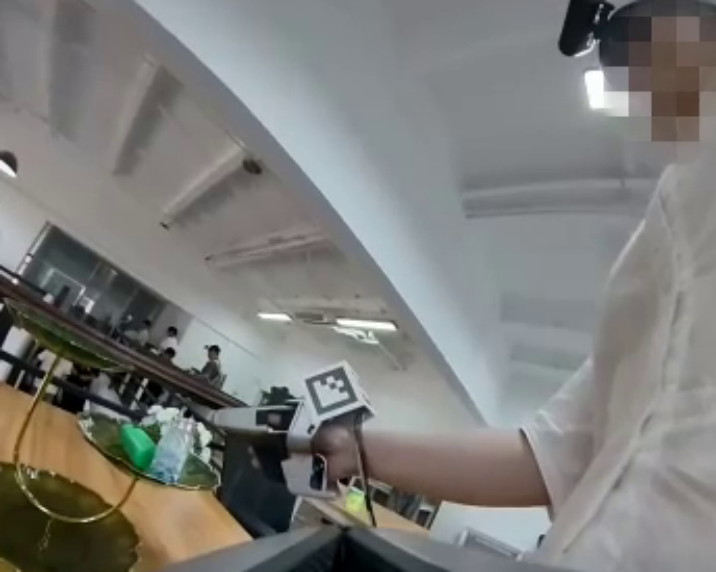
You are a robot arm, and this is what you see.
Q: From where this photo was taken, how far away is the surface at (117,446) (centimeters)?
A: 30.2 centimeters.
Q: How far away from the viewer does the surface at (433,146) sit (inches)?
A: 103.3 inches.
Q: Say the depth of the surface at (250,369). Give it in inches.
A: 225.1 inches.
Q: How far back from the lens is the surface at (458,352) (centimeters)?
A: 300.5 centimeters.
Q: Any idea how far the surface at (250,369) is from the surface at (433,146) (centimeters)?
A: 493.4 centimeters.
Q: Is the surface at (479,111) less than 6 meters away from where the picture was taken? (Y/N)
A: Y.
